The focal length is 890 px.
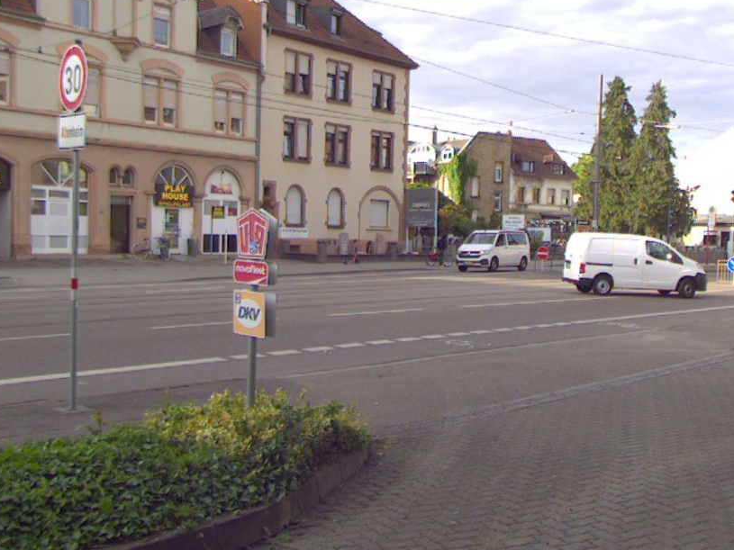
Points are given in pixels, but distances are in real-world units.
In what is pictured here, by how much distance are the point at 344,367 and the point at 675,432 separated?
497 cm

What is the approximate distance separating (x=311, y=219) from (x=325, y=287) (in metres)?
23.9

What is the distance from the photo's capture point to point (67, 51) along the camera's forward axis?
828 centimetres

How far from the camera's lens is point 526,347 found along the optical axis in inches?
550

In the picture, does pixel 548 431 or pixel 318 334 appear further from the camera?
pixel 318 334

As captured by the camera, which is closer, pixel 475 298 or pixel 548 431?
pixel 548 431

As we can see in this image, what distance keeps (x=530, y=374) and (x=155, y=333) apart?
6.22 metres

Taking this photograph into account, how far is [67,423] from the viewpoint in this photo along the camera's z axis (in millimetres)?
7529

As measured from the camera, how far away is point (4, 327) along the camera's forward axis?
556 inches

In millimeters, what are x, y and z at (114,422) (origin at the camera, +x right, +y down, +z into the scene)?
(-2199, 1239, 7729)

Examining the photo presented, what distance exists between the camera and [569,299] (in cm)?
2313

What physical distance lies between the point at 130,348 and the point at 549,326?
8.38m

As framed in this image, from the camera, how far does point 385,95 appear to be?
52629 mm

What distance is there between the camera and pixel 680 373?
11213 mm

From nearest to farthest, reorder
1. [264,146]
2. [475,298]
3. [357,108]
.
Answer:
[475,298]
[264,146]
[357,108]

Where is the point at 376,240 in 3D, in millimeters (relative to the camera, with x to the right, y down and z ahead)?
(480, -1806, 49003)

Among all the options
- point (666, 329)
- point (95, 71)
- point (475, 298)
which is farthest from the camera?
point (95, 71)

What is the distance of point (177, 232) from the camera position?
41.6m

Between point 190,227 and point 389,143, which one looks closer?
point 190,227

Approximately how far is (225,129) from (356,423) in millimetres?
36483

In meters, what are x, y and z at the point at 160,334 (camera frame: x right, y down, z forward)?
(-3.29, 0.91, 14.19)

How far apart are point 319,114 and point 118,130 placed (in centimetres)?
1278

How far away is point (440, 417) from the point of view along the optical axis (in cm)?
854
